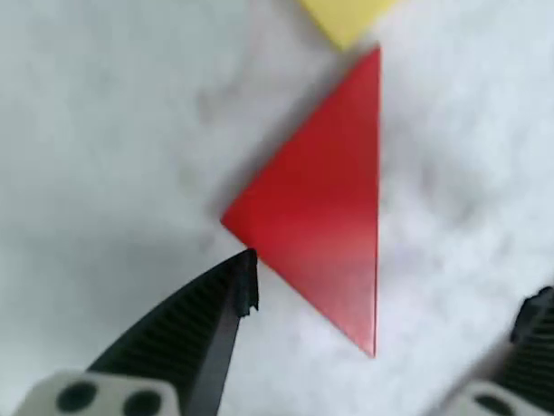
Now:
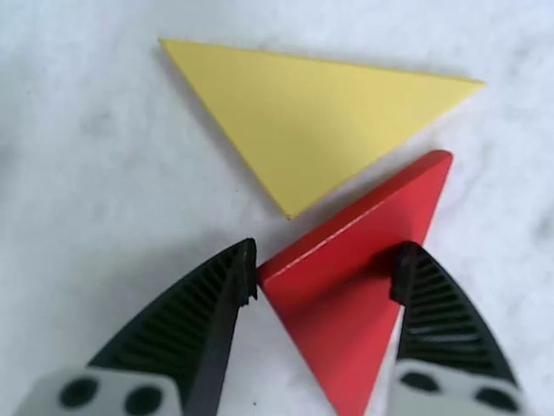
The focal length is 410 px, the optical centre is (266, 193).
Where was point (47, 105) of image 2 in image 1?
out of view
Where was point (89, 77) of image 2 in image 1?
out of view
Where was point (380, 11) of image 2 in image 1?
out of view
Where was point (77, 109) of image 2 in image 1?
out of view
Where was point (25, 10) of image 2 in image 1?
out of view
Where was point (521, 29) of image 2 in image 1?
out of view
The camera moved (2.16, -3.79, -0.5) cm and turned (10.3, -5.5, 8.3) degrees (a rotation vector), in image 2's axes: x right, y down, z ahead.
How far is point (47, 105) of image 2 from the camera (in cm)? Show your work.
Match in image 1: out of view, so can't triangulate
Estimated depth ≈ 15.0 cm
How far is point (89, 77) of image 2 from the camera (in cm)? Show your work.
Match in image 1: out of view, so can't triangulate
Estimated depth ≈ 14.7 cm
